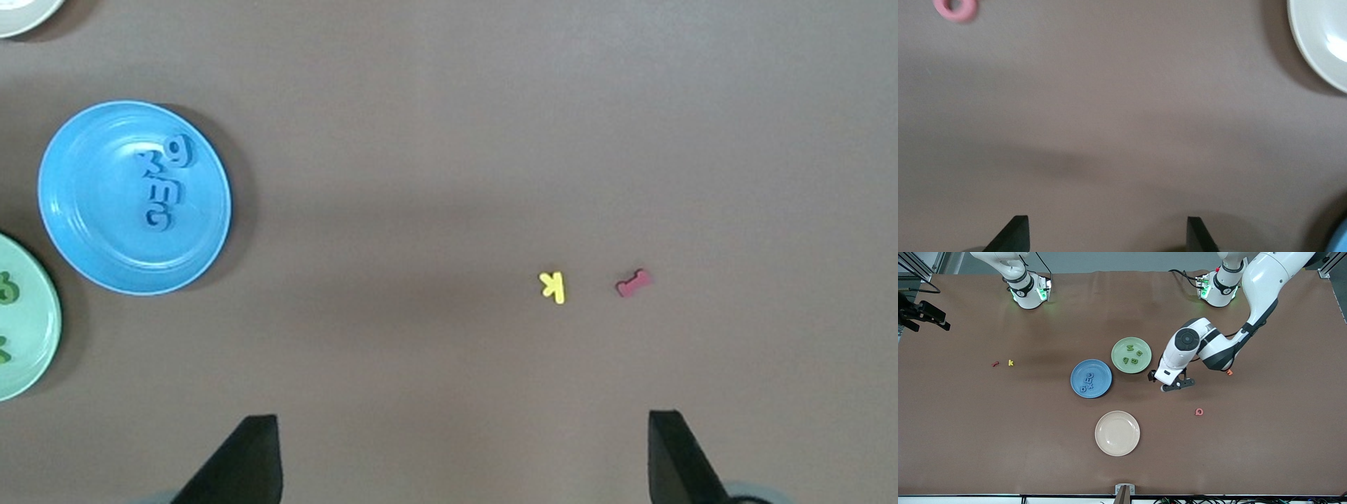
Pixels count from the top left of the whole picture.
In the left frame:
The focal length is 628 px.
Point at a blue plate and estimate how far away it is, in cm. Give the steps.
Pixel: (99, 234)
Edges: (38, 197), (232, 197)
Span in the image = 232 - 38 = 194 px
Real span ~ 19.6 cm
Distance from the camera = focal length * real span / span in the image = 628 * 19.6 / 194 = 63.4 cm
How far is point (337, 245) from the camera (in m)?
0.648
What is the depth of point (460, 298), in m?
0.651
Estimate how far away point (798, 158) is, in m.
0.613
